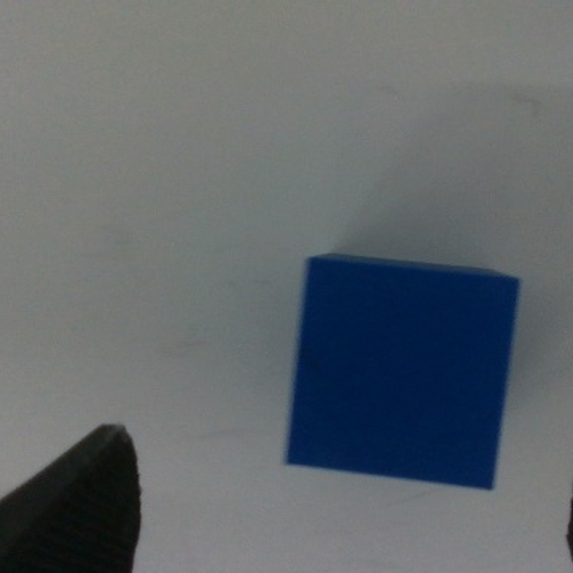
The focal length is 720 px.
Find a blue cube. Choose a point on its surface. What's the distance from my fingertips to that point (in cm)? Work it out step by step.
Where the fingertips would meet: at (350, 484), depth ~ 11.9 cm
Blue cube: at (403, 370), depth ~ 16.1 cm
Ahead = object depth - fingertip depth = 16.1 - 11.9 = 4.2 cm
Right of the fingertips ~ 1.4 cm
Down from the fingertips ~ -1.4 cm
Total distance = sqrt(ahead**2 + right**2 + down**2) = sqrt(4.2**2 + 1.4**2 + (-1.4)**2) = 4.6 cm
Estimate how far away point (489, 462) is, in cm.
15.9
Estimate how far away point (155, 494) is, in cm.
22.2
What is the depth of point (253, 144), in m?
0.214
